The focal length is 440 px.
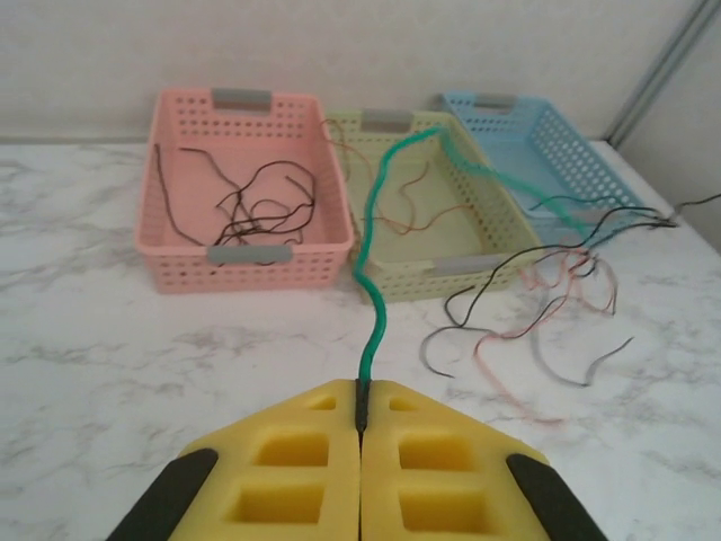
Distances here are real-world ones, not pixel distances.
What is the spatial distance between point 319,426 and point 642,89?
40.35 inches

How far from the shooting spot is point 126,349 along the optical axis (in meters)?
0.419

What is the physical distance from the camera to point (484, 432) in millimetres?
70

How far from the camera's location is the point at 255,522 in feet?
0.200

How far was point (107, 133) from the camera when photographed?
0.618 metres

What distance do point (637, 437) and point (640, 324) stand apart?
170 millimetres

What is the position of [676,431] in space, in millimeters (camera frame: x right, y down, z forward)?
(346, 176, 473)

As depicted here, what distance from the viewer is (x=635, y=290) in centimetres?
61.0

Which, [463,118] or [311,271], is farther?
[463,118]

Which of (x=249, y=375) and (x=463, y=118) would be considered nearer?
(x=249, y=375)

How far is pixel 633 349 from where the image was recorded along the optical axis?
53.8 centimetres

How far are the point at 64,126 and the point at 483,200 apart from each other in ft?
1.921

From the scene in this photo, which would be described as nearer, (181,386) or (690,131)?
(181,386)

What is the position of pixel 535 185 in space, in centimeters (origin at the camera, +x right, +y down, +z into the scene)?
(29.3, -13.9, 72.4)

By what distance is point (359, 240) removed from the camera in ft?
1.560

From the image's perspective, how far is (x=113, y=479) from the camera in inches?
13.69

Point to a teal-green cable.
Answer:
[379,315]

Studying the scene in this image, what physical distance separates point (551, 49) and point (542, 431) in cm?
61.4
